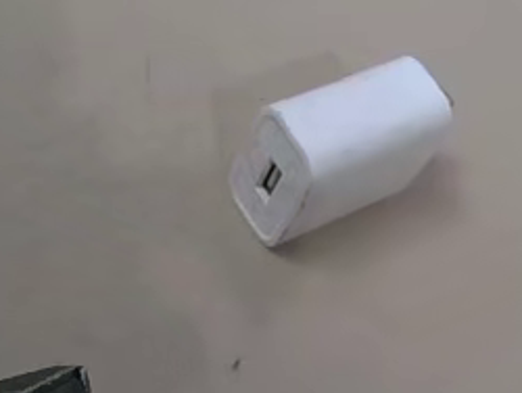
how long is the thing, the white charger at (335, 147)
Answer in a sentence.
My estimate is 5.8 centimeters.

Give me the range from the camera to the white charger at (335, 147). Tell me briefly.
18.7 centimeters, roughly.

